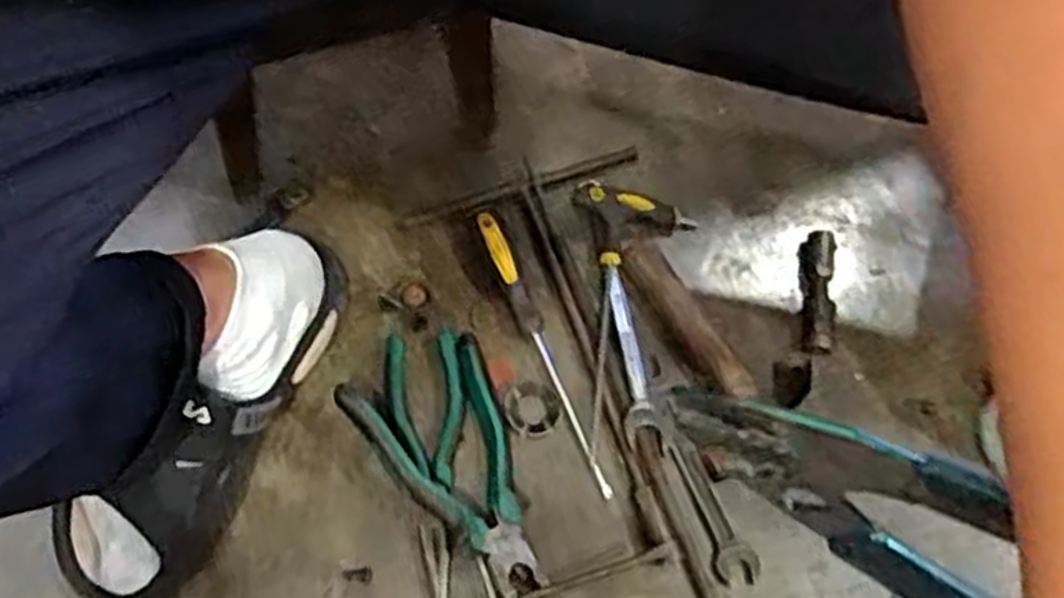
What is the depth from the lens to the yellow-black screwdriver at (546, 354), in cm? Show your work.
Edges: (483, 211), (603, 500)
True size across the line of sight ≈ 22.7 cm
Apparent size = √((603 - 483)² + (500 - 211)²) = 313 px
Focal length ≈ 980 px
Depth = focal length · true size / apparent size = 980 · 22.7 / 313 = 71.1 cm
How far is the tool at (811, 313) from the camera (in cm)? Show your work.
Edges: (830, 230), (791, 409)
True size across the line of sight ≈ 13.6 cm
Apparent size = √((830 - 791)² + (409 - 230)²) = 183 px
Depth = focal length · true size / apparent size = 980 · 13.6 / 183 = 72.8 cm
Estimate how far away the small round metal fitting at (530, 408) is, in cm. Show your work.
Edges: (502, 407), (559, 407)
True size across the line of sight ≈ 4.1 cm
Apparent size = 559 - 502 = 57 px
Depth = focal length · true size / apparent size = 980 · 4.1 / 57 = 70.5 cm
